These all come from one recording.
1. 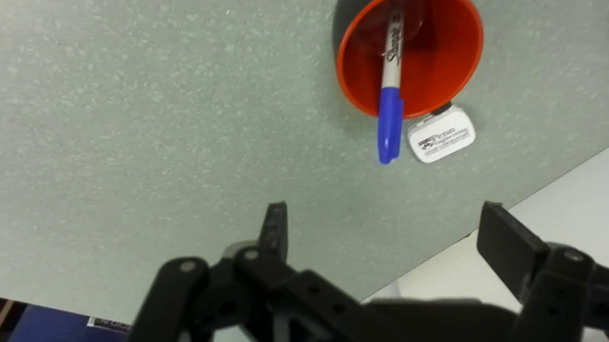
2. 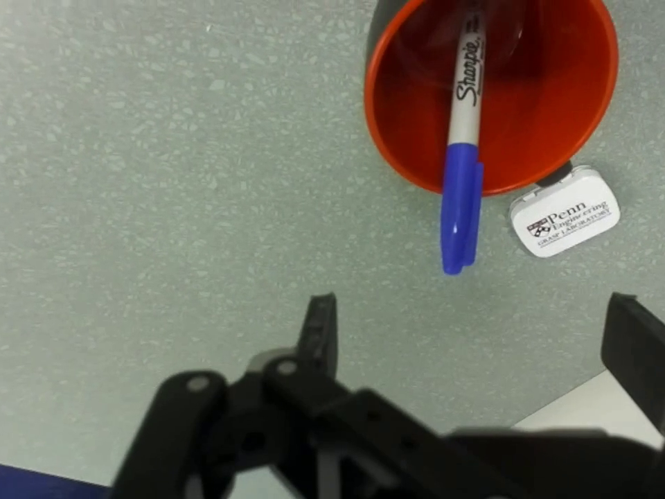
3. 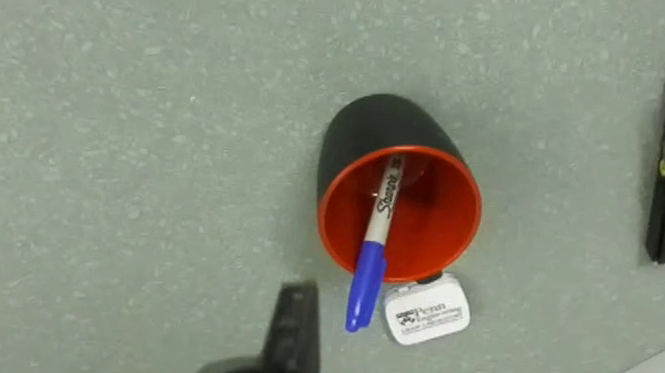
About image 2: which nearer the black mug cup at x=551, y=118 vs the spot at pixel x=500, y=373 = black mug cup at x=551, y=118
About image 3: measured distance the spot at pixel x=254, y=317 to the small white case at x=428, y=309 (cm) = 13
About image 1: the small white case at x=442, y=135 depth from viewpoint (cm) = 35
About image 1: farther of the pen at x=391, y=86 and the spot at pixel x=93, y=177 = spot at pixel x=93, y=177
